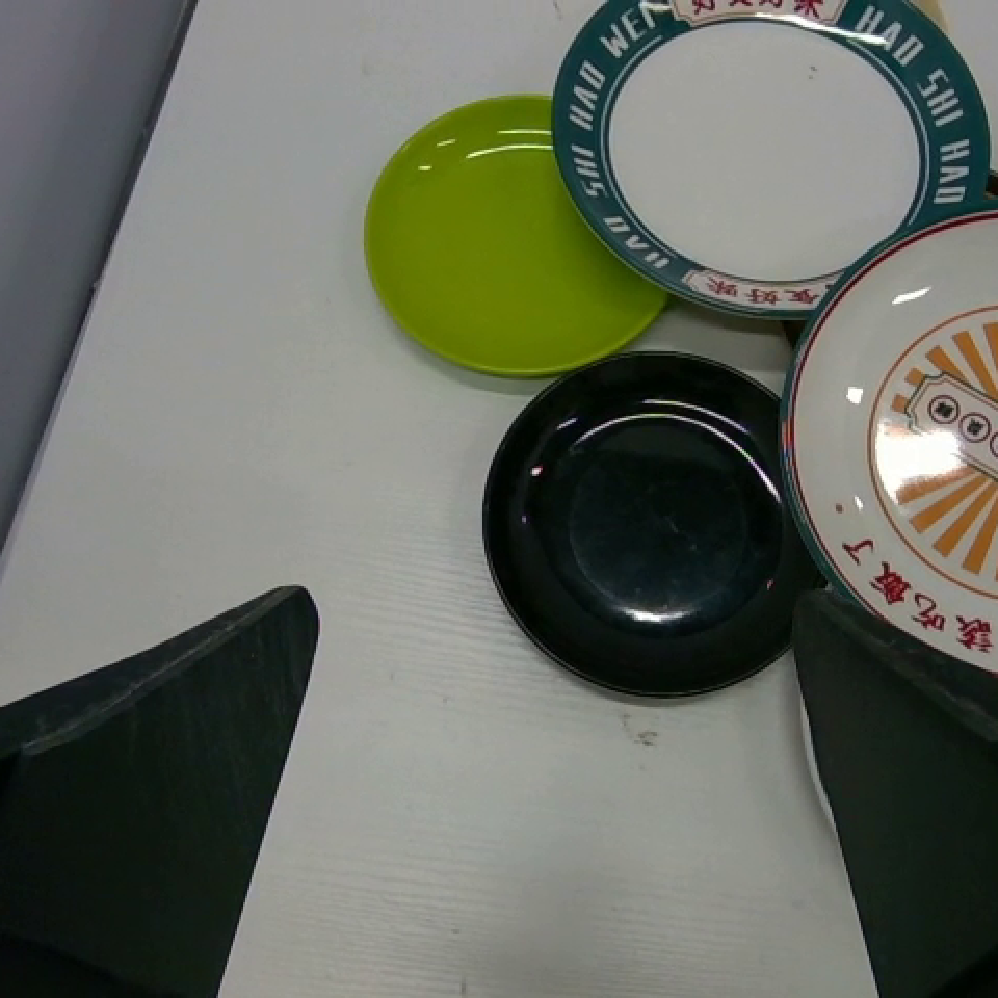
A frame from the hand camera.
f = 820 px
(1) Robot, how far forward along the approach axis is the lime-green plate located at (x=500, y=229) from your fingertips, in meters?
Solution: 0.272 m
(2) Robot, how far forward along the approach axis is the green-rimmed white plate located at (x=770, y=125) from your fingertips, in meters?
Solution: 0.306 m
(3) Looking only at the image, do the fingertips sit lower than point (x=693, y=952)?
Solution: No
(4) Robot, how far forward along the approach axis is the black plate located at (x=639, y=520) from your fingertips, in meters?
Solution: 0.139 m
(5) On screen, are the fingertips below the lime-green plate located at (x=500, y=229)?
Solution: Yes
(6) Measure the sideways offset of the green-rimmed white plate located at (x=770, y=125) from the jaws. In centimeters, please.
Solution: 9.2 cm right
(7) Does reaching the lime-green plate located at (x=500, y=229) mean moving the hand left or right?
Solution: Left
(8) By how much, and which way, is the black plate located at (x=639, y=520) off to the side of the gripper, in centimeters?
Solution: 2.8 cm right
